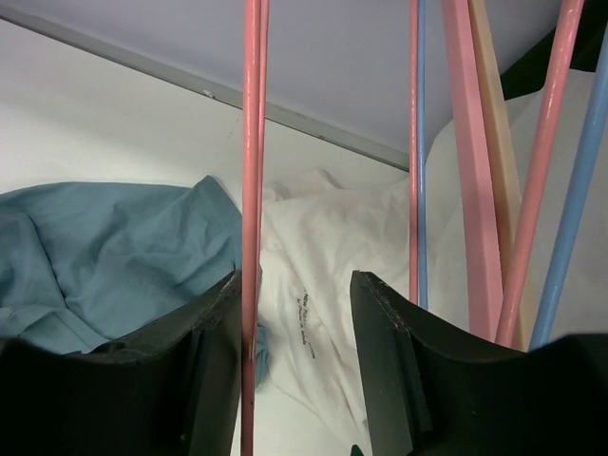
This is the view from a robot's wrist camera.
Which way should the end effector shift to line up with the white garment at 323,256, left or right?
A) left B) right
B) right
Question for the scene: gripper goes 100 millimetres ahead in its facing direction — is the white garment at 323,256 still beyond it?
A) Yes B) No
A) Yes
